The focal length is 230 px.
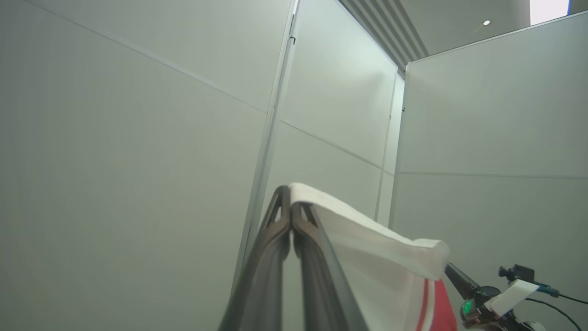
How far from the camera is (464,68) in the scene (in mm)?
931

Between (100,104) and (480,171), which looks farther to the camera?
(480,171)

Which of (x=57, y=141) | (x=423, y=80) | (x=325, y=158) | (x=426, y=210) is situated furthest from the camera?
(x=423, y=80)

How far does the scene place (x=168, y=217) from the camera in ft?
1.73

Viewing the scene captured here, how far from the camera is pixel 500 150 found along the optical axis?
0.82 metres

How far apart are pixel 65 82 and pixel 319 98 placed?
0.67m

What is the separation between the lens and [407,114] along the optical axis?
3.602 ft

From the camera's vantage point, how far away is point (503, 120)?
833mm

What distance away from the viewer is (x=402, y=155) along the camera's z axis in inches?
42.28

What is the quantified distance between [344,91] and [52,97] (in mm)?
833

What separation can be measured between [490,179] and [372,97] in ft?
1.84

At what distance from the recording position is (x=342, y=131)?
88.4cm

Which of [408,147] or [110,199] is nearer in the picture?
[110,199]

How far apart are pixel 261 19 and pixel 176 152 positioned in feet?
1.54

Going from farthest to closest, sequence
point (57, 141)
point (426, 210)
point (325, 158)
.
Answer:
point (426, 210), point (325, 158), point (57, 141)

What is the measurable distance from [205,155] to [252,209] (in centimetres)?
20.3

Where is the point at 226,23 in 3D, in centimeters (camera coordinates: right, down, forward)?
(-17.5, -41.1, 60.1)

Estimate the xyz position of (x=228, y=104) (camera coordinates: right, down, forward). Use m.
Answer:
(-0.171, -0.191, 0.610)

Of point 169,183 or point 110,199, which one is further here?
point 169,183

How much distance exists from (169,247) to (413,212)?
924mm

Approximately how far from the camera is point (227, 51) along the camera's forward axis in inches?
23.70

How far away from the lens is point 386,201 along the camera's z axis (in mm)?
1123

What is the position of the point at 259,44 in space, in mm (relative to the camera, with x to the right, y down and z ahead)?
(-95, -385, 659)
